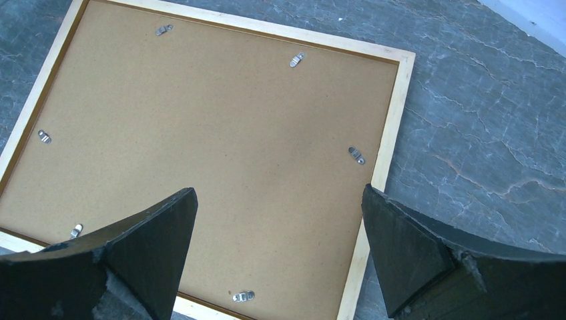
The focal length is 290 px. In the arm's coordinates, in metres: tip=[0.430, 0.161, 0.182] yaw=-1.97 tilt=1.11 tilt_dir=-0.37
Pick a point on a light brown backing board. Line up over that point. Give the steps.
Light brown backing board: pixel (181, 109)
Where the gripper would land: (290, 209)
Error right in the picture ≈ -0.128 m
Error up in the picture ≈ 0.118 m
Picture right, in the arm's axes = (cos(yaw), sin(yaw)) = (cos(-1.97), sin(-1.97)) = (-0.389, -0.921)
Picture up, in the arm's axes = (-sin(yaw), cos(yaw)) = (0.921, -0.389)
Move = error right · picture right + error up · picture up = -0.128 · (-0.389, -0.921) + 0.118 · (0.921, -0.389) = (0.158, 0.072) m
New position = tip + move = (0.430, 0.161) + (0.158, 0.072) = (0.588, 0.233) m
Distance to move = √(0.158² + 0.072²) = 0.174 m
Lined up before the move (within 0.02 m)? 0.174 ≥ 0.02, so no
